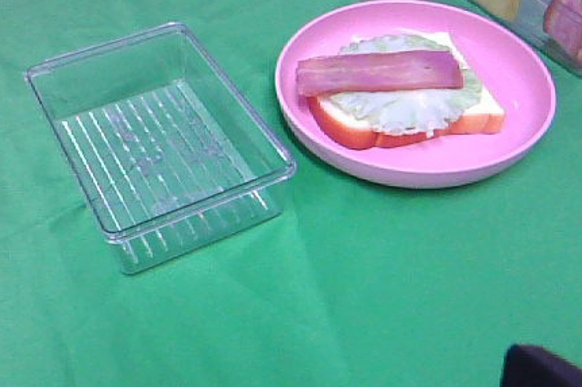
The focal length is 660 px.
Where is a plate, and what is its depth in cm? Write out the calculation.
Location: (443, 162)
Endpoints: (277, 93), (555, 93)
Size in pixels = 555 − 277 = 278 px
Physical size ≈ 20.8 cm
Distance from the camera = focal length × physical size ÷ size in pixels = 660 × 20.8 ÷ 278 = 49.4 cm
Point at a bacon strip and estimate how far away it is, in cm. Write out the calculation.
Location: (407, 69)
Endpoints: (297, 76), (459, 68)
Size in pixels = √((459 − 297)² + (76 − 68)²) = 162 px
Physical size ≈ 12.5 cm
Distance from the camera = focal length × physical size ÷ size in pixels = 660 × 12.5 ÷ 162 = 50.9 cm
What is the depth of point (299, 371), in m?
0.393
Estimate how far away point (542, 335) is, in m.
0.405
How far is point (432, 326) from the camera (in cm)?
41.0
